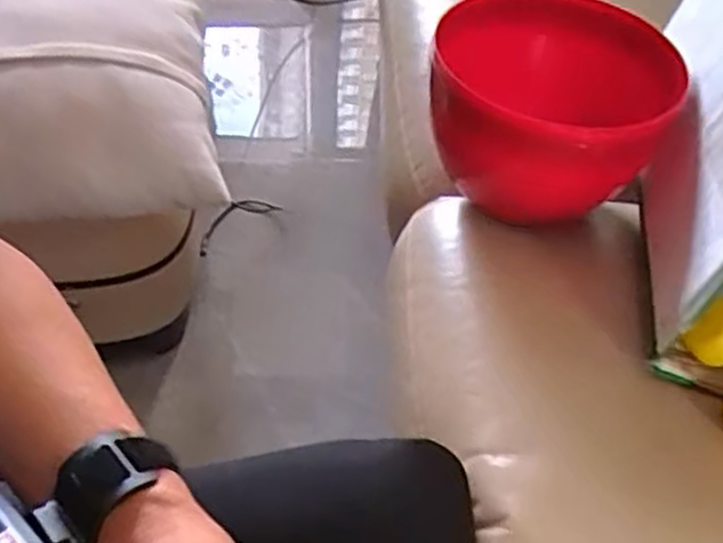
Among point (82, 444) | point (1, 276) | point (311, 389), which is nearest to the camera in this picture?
point (82, 444)

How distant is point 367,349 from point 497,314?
1.733 feet

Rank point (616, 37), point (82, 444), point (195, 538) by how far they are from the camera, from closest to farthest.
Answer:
point (195, 538)
point (82, 444)
point (616, 37)

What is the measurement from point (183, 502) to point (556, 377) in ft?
1.09

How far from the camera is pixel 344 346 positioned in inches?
46.29

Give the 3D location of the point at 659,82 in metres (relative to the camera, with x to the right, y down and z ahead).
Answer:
(0.257, -0.164, 0.699)

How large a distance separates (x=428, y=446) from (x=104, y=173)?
0.47 metres

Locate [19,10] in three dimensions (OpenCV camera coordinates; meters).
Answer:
(-0.422, -0.322, 0.944)

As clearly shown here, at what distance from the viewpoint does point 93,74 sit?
2.656 ft

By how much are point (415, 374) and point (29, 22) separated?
0.66 meters

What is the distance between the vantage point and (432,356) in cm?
65.8

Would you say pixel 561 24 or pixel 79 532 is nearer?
pixel 79 532

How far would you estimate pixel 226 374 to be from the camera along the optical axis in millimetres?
1166

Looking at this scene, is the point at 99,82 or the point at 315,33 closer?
the point at 99,82

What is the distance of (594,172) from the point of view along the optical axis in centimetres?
62.5

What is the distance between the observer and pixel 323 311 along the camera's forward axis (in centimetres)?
121.7

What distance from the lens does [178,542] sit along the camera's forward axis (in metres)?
0.33

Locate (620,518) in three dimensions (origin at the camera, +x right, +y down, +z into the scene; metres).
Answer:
(0.167, 0.159, 0.540)

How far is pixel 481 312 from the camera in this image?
0.66 meters

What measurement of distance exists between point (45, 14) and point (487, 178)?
0.61 metres

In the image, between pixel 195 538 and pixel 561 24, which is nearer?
pixel 195 538

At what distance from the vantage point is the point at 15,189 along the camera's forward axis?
0.82m

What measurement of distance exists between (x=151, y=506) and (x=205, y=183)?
52.8 centimetres
